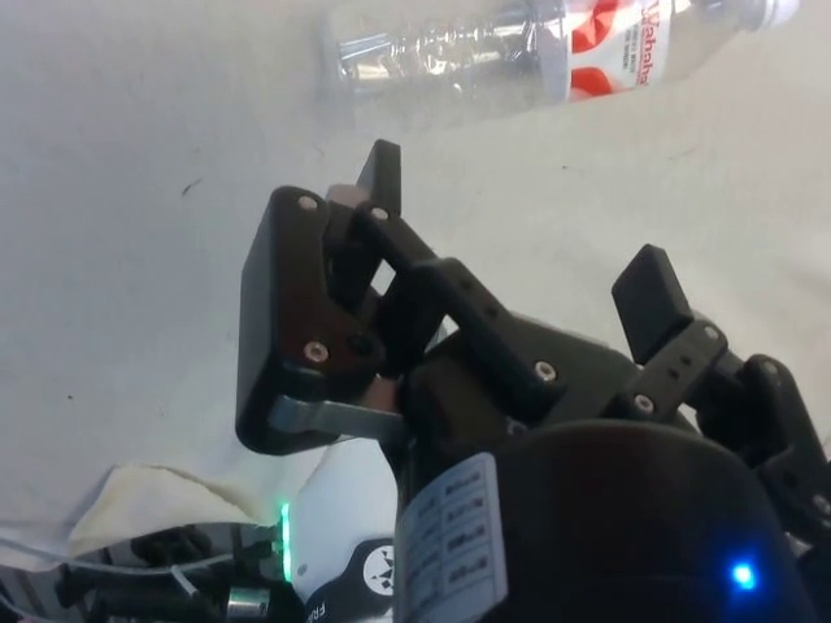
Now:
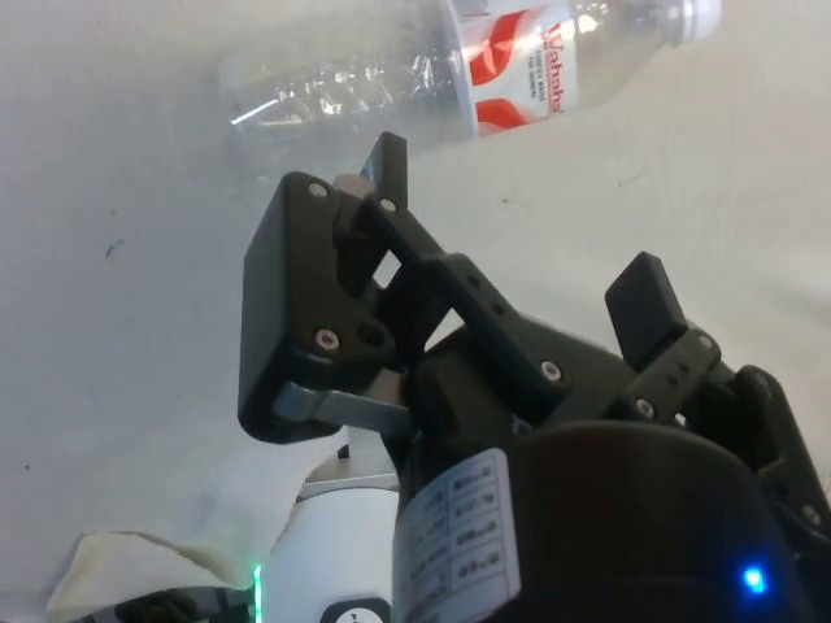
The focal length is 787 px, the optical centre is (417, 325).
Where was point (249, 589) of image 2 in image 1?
[275, 526]
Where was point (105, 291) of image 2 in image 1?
[176, 228]
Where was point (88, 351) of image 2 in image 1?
[150, 286]
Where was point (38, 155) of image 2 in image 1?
[134, 89]
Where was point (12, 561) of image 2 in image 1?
[39, 490]
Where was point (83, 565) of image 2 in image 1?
[111, 496]
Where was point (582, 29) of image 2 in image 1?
[677, 8]
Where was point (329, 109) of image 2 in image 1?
[437, 66]
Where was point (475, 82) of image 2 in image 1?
[575, 50]
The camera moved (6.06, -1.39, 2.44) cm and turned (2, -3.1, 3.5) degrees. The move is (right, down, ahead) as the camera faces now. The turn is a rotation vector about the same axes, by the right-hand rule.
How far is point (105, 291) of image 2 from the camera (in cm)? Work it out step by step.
In image 1: (176, 228)
Lens distortion: small
Corrected for the turn = (176, 228) rotated by (-2, 3.1, -3.5) degrees = (218, 270)
Disparity in x = 218 - 105 = 113 px
Pixels from centre = 218 - 417 = -199 px
Depth = (focal length · move right - pixels from centre · move ahead) / disparity = (787 · 6.06 - (-199) · 2.44) / 113 = (4769.22 - (-485.56)) / 113 = 5254.78 / 113 = 46.5 cm
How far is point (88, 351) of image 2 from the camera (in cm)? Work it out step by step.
In image 1: (150, 286)
Lens distortion: small
Corrected for the turn = (150, 286) rotated by (-2, 3.1, -3.5) degrees = (196, 329)
Disparity in x = 196 - 88 = 108 px
Pixels from centre = 196 - 417 = -221 px
Depth = (focal length · move right - pixels from centre · move ahead) / disparity = (787 · 6.06 - (-221) · 2.44) / 108 = (4769.22 - (-539.24)) / 108 = 5308.46 / 108 = 49.2 cm
